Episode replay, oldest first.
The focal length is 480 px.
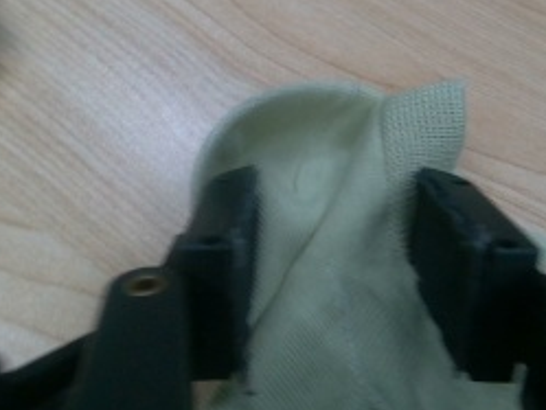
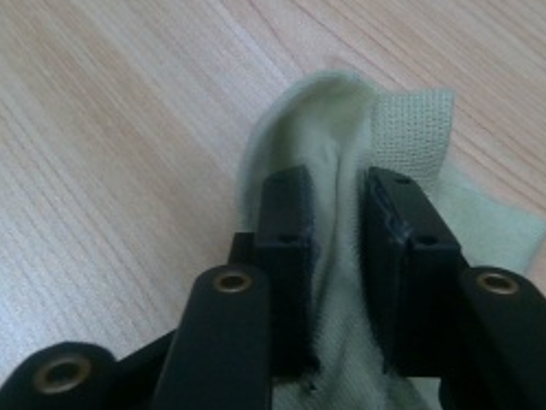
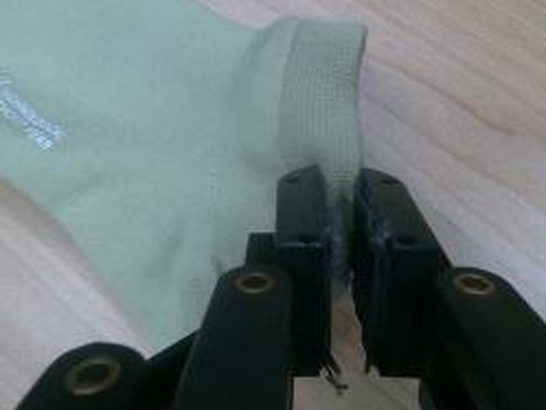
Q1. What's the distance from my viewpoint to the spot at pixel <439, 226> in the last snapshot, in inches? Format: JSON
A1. {"result_in": 5.3}

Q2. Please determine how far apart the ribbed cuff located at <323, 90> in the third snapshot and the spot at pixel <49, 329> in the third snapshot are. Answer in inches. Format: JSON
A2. {"result_in": 3.8}

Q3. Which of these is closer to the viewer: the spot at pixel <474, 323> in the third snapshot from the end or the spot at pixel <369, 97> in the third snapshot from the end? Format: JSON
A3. {"result": "spot at pixel <474, 323> in the third snapshot from the end"}

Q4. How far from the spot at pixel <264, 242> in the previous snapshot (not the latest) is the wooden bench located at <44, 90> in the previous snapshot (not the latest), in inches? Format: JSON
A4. {"result_in": 3.4}

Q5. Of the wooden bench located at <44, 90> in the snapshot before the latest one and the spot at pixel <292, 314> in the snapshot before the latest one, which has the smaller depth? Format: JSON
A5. {"result": "spot at pixel <292, 314> in the snapshot before the latest one"}

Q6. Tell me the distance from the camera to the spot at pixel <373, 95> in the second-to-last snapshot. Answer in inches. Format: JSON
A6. {"result_in": 4.2}

